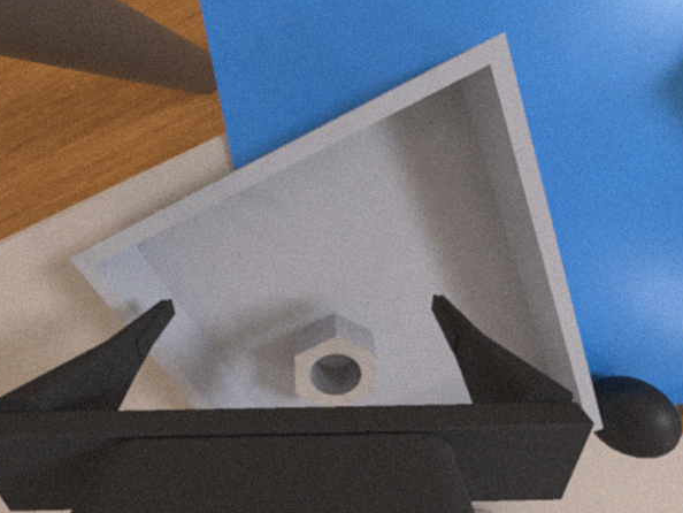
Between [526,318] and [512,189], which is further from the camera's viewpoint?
[526,318]

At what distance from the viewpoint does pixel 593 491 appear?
0.244 m

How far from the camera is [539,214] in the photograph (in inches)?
5.13

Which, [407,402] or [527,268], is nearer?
[527,268]

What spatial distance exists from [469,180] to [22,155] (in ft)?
3.419

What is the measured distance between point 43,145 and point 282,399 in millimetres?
943

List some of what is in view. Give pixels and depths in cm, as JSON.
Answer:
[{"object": "tray", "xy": [361, 250], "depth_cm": 16.2}, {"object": "ball", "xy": [636, 418], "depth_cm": 17.0}, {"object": "nut", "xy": [335, 378], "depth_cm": 17.8}]

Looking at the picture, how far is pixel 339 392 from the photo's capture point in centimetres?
16.9

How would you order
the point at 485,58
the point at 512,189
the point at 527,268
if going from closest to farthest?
the point at 485,58 < the point at 512,189 < the point at 527,268

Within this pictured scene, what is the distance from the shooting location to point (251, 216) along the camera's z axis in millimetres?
153

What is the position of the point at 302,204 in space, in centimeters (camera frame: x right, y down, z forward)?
(-1.7, -2.3, 15.2)

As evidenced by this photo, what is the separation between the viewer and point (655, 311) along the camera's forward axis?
0.186 m

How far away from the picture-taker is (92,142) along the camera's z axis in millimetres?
778

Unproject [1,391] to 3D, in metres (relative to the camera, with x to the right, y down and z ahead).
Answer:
(-0.193, 0.077, 0.189)

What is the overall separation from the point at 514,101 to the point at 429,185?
0.151 ft

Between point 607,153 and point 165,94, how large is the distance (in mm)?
846

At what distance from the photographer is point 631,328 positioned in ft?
0.623

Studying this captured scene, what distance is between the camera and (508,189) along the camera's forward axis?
0.455 feet
